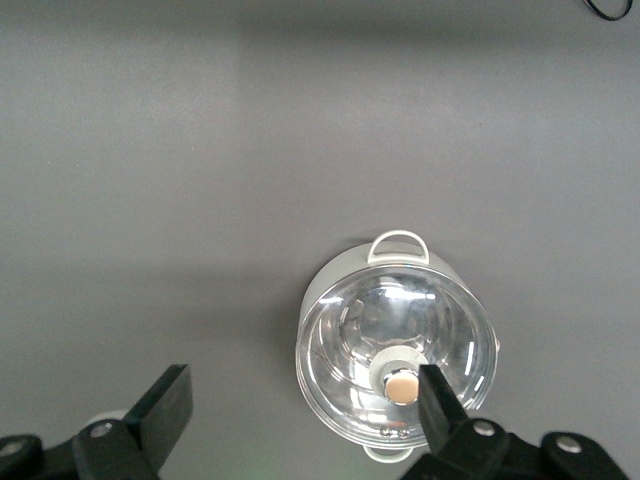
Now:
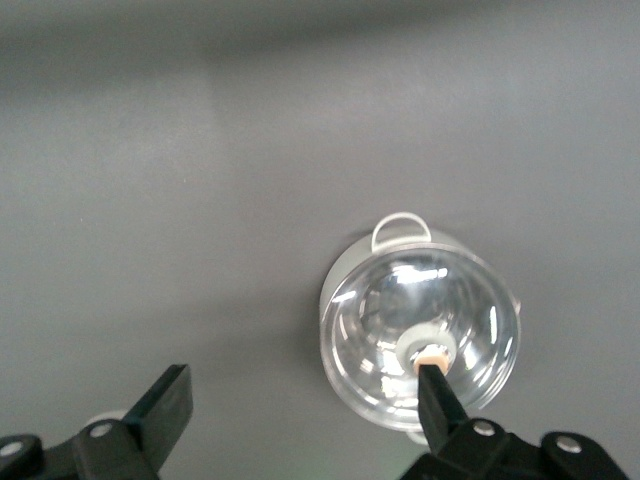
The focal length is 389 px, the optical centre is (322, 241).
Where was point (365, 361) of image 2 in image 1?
[337, 368]
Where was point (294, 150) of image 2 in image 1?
[310, 143]
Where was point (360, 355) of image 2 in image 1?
[333, 361]
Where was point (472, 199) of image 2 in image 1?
[475, 230]
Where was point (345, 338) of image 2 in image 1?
[321, 342]
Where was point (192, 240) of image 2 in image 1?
[187, 211]
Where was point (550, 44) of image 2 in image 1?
[585, 95]
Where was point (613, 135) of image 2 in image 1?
[624, 198]
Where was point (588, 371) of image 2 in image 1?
[548, 420]
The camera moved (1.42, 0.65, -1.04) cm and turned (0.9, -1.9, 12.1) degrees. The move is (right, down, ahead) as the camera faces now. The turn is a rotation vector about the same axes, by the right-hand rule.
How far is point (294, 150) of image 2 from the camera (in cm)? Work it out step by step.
Same point in image 1: (310, 143)
Lens distortion: small
Without the rotation = (310, 143) rotated by (-0.9, 1.9, -12.1) degrees = (303, 153)
Disparity in x = 303 - 294 = 9 px, too small to triangulate
Depth ~ 55.6 cm
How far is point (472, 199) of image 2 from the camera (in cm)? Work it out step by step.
Same point in image 1: (475, 230)
Lens distortion: small
Without the rotation = (475, 230) rotated by (-0.9, 1.9, -12.1) degrees = (485, 202)
Disparity in x = 485 - 472 = 13 px
Pixels from centre = 485 - 322 = 163 px
Depth = (focal length * move right - pixels from centre * move ahead) / disparity = (389 * 1.42 - 163 * (-1.04)) / 13 = (552.38 - (-169.52)) / 13 = 721.9 / 13 = 55.5 cm
